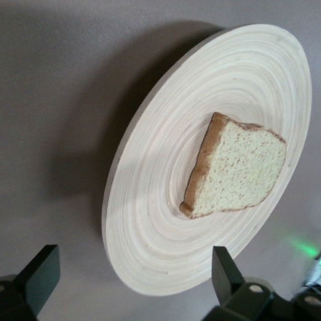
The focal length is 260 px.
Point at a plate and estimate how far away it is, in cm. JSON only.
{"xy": [156, 220], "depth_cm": 27.4}
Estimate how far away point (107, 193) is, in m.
0.188
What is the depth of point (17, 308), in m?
0.088
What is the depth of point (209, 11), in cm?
23.5
